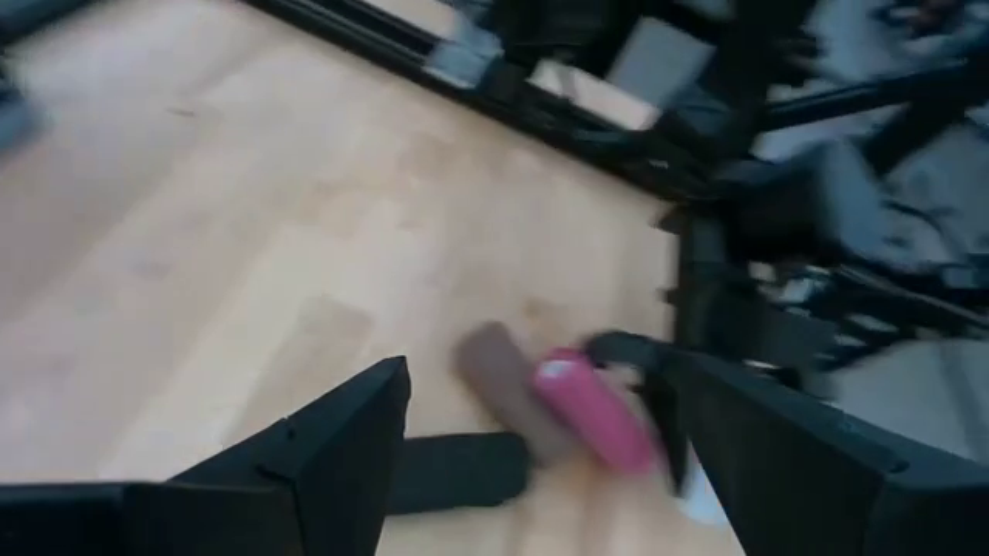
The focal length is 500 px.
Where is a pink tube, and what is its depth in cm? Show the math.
Position in the image: (603, 417)
Opposite edges: (579, 436), (620, 396)
Apparent span = √((620 - 579)² + (436 - 396)²) = 57 px
Real span ≈ 4.0 cm
Distance = focal length × real span / apparent span = 500 × 4.0 / 57 = 35.1 cm
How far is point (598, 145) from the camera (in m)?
0.548
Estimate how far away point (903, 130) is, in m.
0.462
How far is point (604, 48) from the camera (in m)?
0.743
